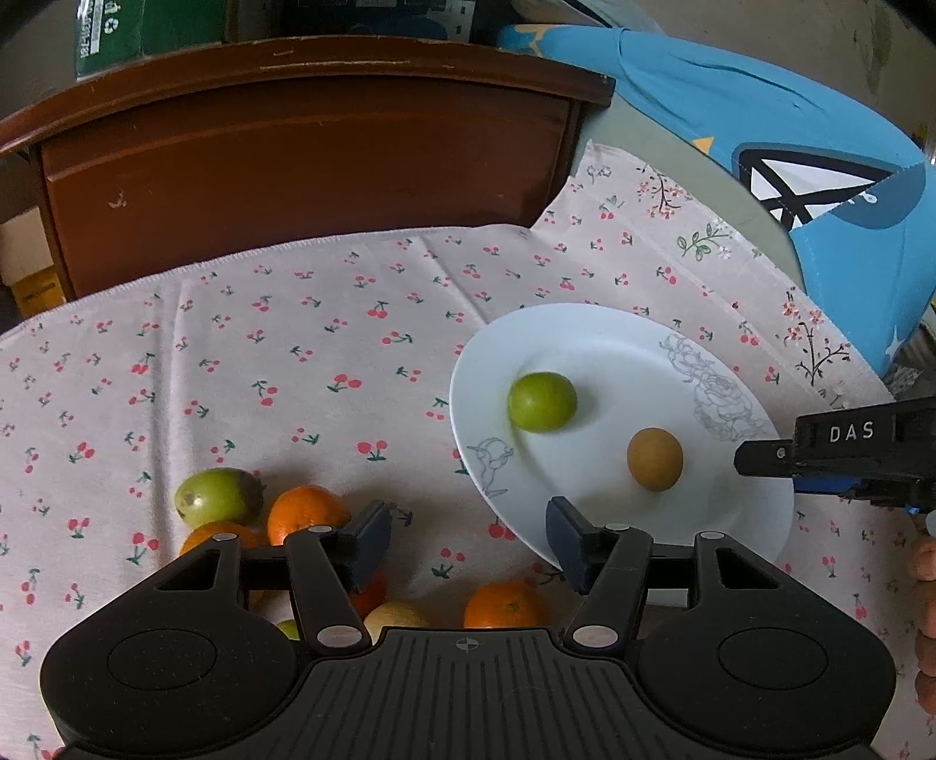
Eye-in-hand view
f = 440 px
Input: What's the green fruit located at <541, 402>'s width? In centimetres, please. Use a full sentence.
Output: A gripper closing on the green fruit located at <541, 402> needs an opening of about 3.4 cm.
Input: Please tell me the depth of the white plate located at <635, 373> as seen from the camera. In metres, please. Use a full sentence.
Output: The distance from the camera to the white plate located at <635, 373> is 0.254 m.
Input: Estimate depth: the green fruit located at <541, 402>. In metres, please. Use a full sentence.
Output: Along the camera's viewing axis, the green fruit located at <541, 402> is 0.201 m out.
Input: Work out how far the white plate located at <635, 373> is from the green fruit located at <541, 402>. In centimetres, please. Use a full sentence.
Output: The actual distance between the white plate located at <635, 373> and the green fruit located at <541, 402> is close to 8.8 cm.
